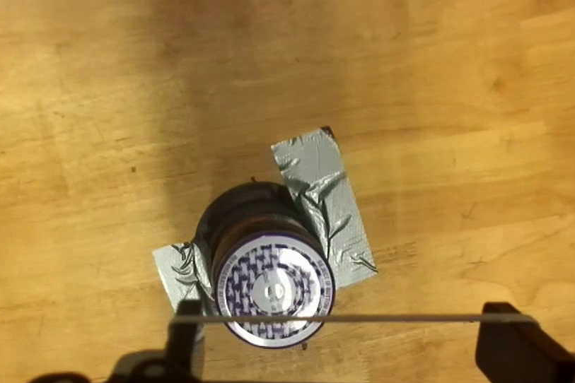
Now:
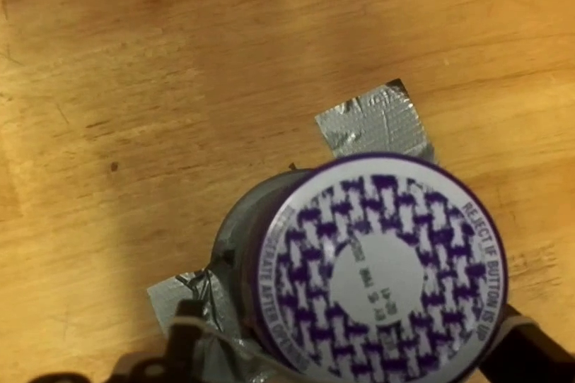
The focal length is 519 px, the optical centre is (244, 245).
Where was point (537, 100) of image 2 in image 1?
[419, 147]
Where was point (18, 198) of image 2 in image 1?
[67, 185]
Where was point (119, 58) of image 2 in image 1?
[139, 93]
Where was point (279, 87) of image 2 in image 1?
[248, 124]
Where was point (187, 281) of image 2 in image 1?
[179, 248]
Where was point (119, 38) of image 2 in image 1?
[139, 79]
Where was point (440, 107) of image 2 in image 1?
[354, 147]
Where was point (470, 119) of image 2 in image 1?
[373, 156]
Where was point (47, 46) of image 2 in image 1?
[89, 80]
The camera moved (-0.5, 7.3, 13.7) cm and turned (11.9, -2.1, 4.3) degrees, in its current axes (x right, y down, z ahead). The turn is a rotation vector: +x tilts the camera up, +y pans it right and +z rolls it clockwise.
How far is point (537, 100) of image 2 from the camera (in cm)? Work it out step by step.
In image 1: (419, 147)
Lens distortion: small
With the camera's turn undone = (419, 147) rotated by (-11.9, 2.1, -4.3) degrees = (433, 242)
Disparity in y = 242 − 100 = 142 px
Pixels from centre = 242 − 245 = -3 px
Depth = (focal length × move down − pixels from centre × move ahead) / disparity = (519 × 7.3 − (-3) × 13.7) / 142 = (3788.7 − (-41.1)) / 142 = 3829.8 / 142 = 27.0 cm
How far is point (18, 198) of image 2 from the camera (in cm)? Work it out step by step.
In image 1: (67, 185)
Lens distortion: small
With the camera's turn undone = (67, 185) rotated by (-11.9, 2.1, -4.3) degrees = (88, 306)
Disparity in y = 306 − 198 = 108 px
Pixels from centre = 306 − 245 = 61 px
Depth = (focal length × move down − pixels from centre × move ahead) / disparity = (519 × 7.3 − 61 × 13.7) / 108 = (3788.7 − 835.7) / 108 = 2953 / 108 = 27.3 cm
